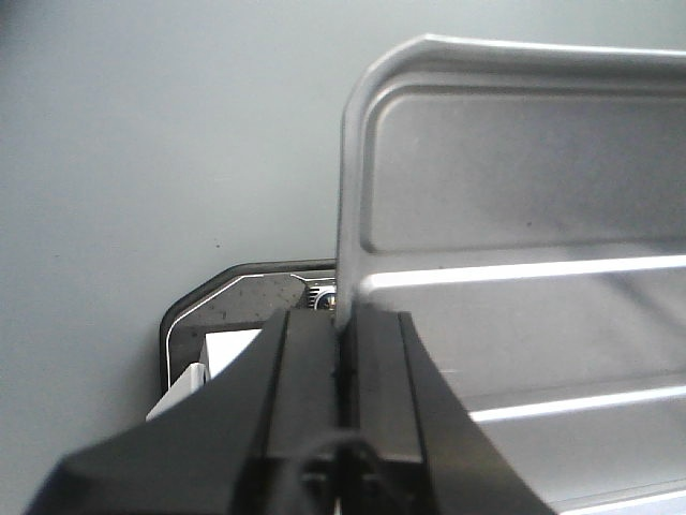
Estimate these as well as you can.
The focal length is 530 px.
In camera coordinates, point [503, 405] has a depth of 18.4 cm.
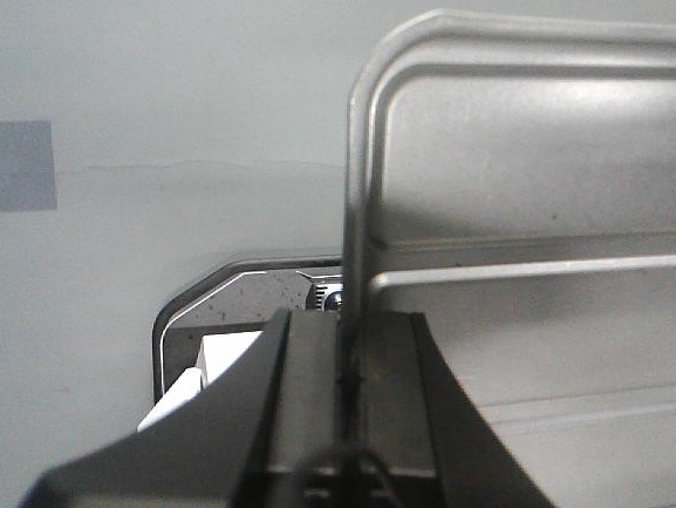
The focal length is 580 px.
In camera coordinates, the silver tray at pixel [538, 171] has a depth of 15.9 cm.
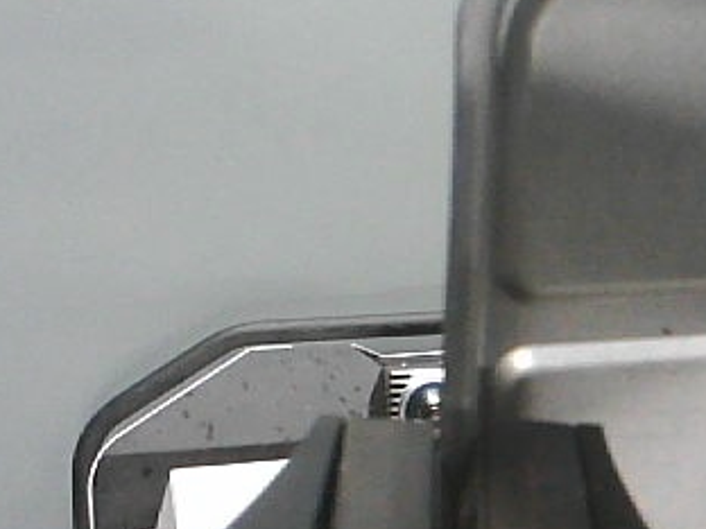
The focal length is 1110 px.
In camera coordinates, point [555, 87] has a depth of 14.4 cm.
